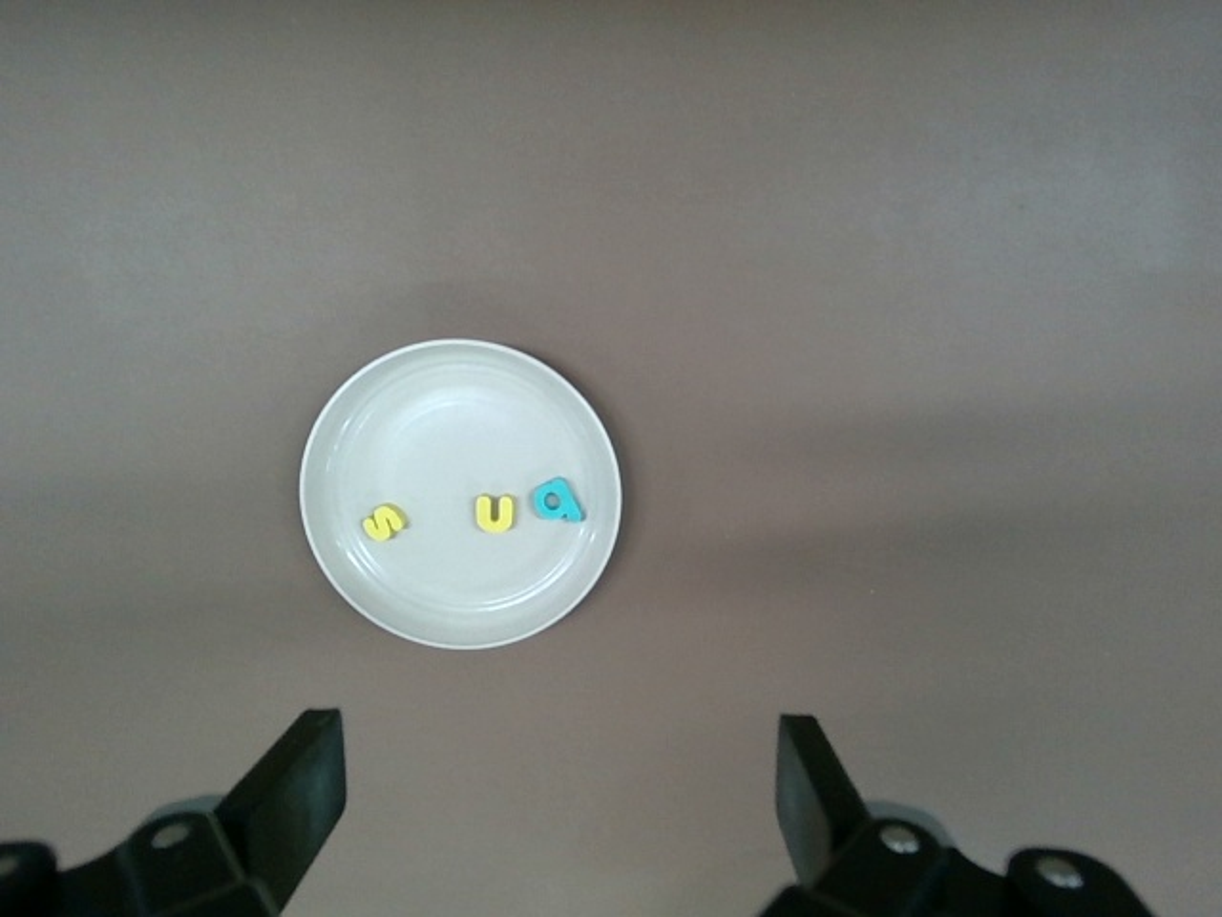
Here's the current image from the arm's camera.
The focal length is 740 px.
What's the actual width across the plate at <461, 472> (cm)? Around 20 cm.
